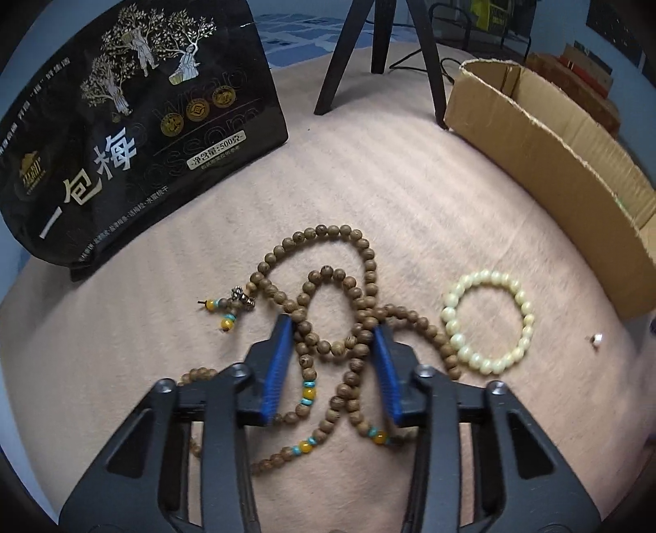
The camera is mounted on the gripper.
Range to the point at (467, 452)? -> Approx. 84 mm
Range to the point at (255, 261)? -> Approx. 139 mm
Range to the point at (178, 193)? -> Approx. 159 mm
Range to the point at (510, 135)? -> Approx. 133 mm
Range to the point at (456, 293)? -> Approx. 120 mm
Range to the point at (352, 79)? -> Approx. 242 mm
